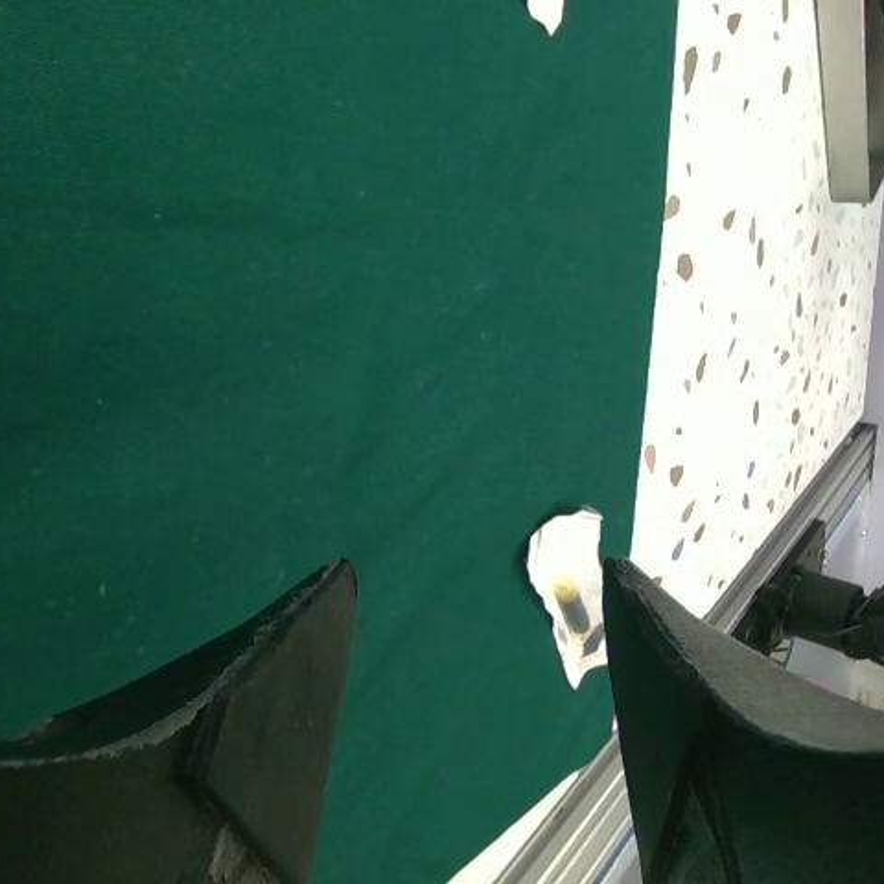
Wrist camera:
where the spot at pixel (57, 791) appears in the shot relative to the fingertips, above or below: Below
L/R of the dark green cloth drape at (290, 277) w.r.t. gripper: Left
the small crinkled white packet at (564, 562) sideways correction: Right by 3 cm
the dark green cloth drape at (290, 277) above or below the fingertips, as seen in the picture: Above
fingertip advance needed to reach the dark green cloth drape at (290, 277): 10 cm
